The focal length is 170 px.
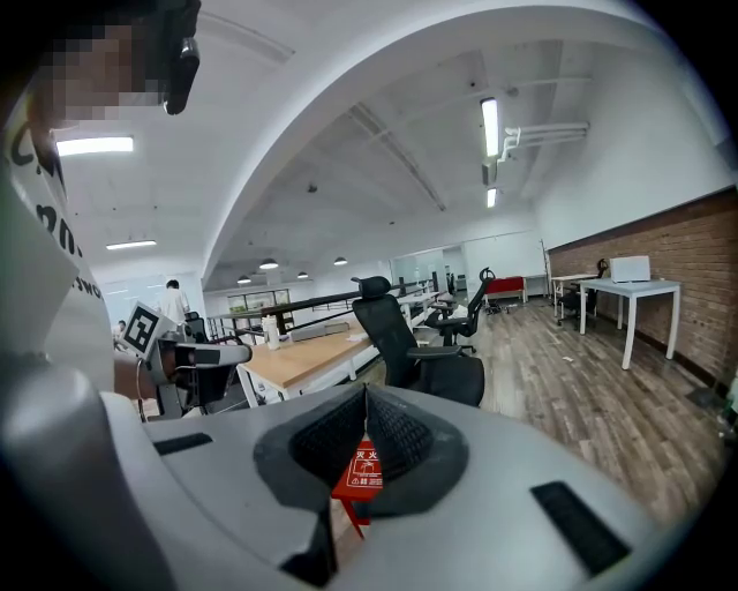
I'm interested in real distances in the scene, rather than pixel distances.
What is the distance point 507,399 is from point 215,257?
4.788 m

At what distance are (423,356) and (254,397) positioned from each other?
47.35 inches

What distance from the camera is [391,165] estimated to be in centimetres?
298.8

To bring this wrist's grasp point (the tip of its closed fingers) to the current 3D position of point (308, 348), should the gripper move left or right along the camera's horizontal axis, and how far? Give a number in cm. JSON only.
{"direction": "left", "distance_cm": 33.9}

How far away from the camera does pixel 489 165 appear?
2.155 meters

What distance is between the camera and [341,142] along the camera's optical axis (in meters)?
2.219

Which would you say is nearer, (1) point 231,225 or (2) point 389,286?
(2) point 389,286

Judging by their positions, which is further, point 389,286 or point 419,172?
point 419,172

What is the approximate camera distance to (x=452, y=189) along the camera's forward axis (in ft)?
13.151

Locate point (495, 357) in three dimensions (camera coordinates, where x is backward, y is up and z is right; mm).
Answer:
(-1814, -723, 1567)

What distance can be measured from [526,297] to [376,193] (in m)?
4.898

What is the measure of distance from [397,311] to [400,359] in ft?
1.268

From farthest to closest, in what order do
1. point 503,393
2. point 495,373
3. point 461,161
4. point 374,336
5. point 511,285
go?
point 511,285
point 461,161
point 495,373
point 503,393
point 374,336

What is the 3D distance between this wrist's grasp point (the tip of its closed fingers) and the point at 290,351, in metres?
0.971

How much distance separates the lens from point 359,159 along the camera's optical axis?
107.16 inches

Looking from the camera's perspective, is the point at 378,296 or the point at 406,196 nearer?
the point at 378,296

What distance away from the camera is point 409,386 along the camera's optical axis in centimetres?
94.1

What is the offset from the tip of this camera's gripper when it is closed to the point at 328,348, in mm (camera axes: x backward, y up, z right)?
(-812, -216, -211)

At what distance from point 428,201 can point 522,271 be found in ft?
11.228

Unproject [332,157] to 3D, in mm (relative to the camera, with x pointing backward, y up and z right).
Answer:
(-2539, 2469, -619)

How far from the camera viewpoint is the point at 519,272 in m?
4.018

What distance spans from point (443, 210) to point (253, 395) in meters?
6.504

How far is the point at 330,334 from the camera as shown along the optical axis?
47.80 inches

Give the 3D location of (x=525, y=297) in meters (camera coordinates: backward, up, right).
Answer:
(-3.845, 0.037, 4.320)

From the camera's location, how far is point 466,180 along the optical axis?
354.0cm

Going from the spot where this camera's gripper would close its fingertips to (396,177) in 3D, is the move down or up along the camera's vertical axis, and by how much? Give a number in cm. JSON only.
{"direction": "up", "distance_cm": 275.0}

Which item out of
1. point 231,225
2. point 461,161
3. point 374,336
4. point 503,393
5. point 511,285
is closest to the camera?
point 374,336
